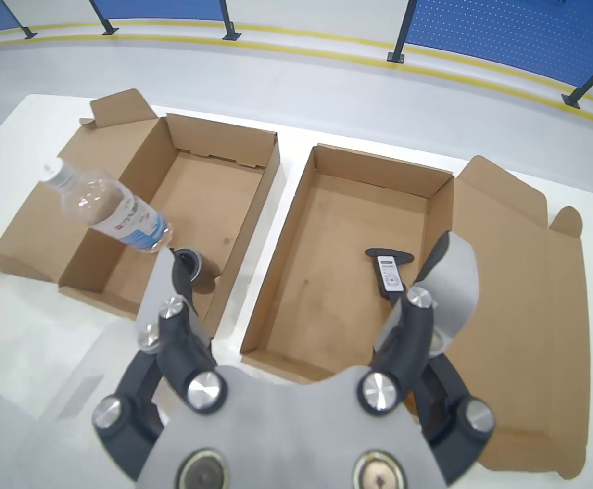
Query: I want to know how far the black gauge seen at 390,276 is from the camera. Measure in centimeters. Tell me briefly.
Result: Estimated at 31.6 cm.
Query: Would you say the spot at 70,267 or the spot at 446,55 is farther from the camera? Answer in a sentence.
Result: The spot at 446,55, it's more distant.
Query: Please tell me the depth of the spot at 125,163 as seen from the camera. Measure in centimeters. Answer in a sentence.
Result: The depth is 35.7 cm.
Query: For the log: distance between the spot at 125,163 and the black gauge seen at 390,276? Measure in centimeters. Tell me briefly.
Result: Best guess: 44.5 cm.
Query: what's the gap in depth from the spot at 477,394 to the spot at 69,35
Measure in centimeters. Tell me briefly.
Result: 193.4 cm, approximately.
